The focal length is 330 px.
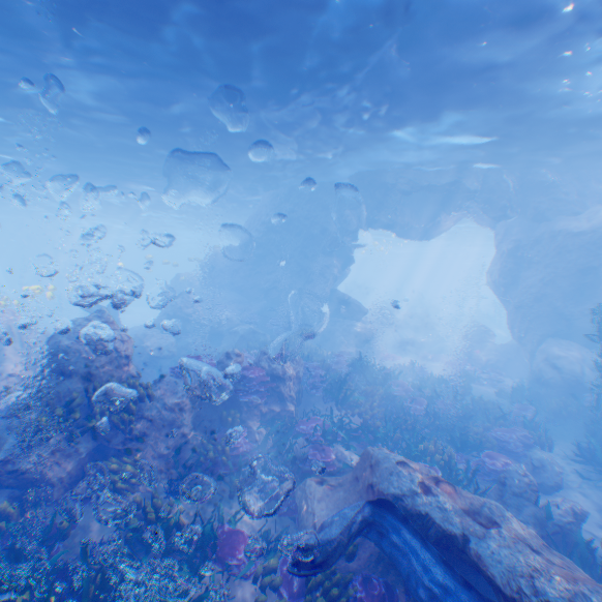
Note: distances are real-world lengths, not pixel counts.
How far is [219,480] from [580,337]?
66.4 feet

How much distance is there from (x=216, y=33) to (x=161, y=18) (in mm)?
1438

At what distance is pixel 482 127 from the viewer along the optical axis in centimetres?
1469

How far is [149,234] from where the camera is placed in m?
53.4

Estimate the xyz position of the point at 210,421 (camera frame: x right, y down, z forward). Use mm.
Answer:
(-2737, 3631, 9747)

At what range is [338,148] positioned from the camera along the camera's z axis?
56.5ft

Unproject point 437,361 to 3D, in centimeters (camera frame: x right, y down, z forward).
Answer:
(1198, 541, 2960)

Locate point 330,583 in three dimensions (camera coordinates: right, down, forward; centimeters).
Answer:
(52, 509, 582)

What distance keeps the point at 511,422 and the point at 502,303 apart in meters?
12.0

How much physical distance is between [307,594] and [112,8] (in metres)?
14.0

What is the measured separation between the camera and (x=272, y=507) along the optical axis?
8517 mm

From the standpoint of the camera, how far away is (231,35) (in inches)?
375

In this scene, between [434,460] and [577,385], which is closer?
[434,460]

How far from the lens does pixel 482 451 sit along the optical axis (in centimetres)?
1092

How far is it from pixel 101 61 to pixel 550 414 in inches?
909

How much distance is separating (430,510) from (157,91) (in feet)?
50.4

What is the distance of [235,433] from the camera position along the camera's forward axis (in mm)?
9339

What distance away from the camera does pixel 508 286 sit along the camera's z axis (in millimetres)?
21632

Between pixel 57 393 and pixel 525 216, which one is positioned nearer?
pixel 57 393

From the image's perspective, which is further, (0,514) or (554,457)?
(554,457)

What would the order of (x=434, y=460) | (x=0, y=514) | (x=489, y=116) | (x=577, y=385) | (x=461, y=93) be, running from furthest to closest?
(x=577, y=385) > (x=489, y=116) > (x=461, y=93) > (x=434, y=460) > (x=0, y=514)

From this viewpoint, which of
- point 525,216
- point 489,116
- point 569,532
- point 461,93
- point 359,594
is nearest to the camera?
point 359,594

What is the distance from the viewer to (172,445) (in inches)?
344
